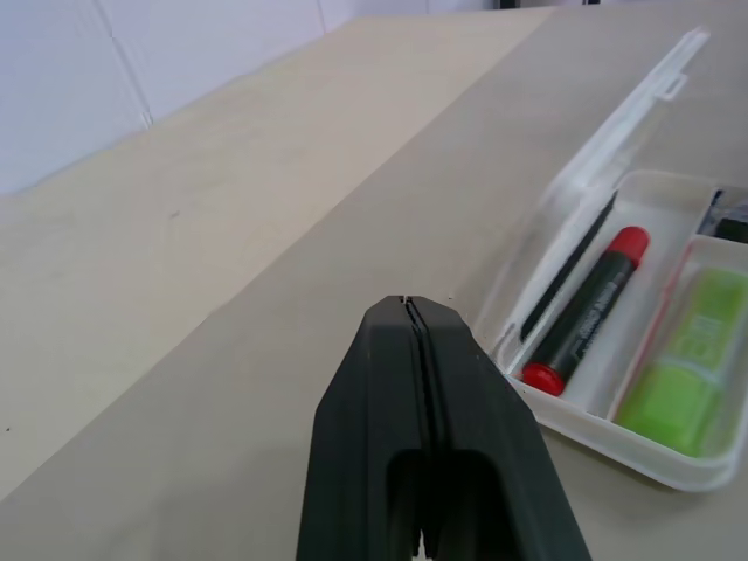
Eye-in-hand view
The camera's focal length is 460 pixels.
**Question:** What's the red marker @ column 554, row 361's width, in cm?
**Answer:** approximately 1.6 cm

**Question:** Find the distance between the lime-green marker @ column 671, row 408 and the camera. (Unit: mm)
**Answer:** approximately 159 mm

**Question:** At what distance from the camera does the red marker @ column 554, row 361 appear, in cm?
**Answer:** approximately 18.3 cm

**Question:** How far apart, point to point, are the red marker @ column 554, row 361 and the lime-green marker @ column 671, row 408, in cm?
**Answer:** approximately 4.2 cm

